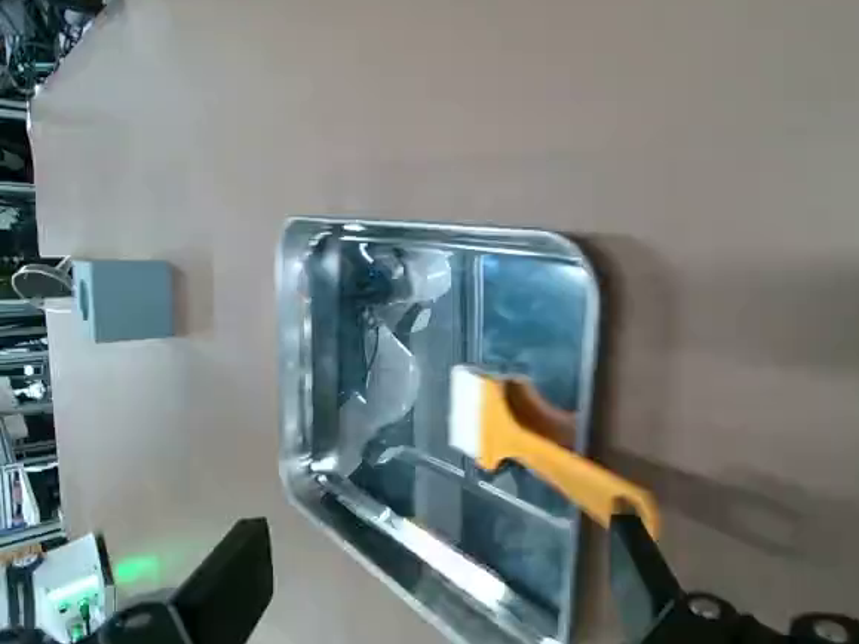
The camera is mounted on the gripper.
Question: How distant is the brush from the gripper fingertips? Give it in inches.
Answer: about 4.5 inches

